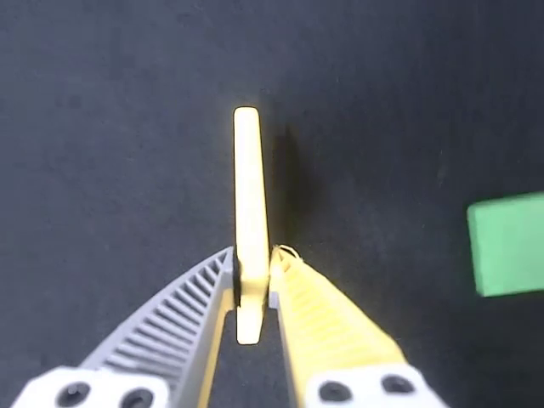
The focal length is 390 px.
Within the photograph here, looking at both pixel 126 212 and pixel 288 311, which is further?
pixel 126 212

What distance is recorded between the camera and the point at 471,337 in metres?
0.157

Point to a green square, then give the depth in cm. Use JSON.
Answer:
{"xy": [507, 245], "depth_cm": 14.3}

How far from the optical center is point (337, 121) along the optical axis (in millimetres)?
151

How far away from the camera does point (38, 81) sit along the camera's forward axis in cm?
16.6

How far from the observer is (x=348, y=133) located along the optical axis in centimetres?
15.1

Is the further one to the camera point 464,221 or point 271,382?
point 271,382

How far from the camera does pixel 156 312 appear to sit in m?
0.096

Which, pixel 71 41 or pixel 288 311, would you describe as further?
pixel 71 41

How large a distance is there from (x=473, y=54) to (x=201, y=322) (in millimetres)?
129

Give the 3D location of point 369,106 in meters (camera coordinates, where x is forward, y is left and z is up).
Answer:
(0.148, -0.041, 0.036)

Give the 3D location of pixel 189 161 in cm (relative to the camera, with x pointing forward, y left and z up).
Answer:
(16.3, 3.1, 1.6)

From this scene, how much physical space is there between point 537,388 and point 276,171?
140mm

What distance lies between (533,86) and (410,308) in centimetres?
9.5

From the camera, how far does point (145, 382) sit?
0.072 metres

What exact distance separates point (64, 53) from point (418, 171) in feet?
0.498

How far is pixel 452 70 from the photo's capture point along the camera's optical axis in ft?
0.462

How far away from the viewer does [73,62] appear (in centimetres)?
16.2
